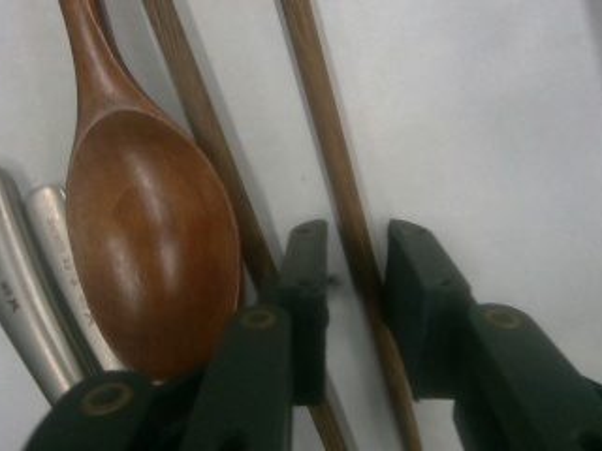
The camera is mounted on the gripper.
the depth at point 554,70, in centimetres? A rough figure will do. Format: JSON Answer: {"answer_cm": 10}
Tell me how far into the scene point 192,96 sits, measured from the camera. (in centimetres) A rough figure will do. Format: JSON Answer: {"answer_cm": 11}
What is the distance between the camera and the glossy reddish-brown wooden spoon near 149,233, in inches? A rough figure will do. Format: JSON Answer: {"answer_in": 3}
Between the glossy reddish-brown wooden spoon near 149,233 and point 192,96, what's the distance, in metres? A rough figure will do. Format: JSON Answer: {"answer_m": 0.04}
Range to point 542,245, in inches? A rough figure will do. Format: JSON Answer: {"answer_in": 4}
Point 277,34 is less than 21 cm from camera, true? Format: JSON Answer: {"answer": true}
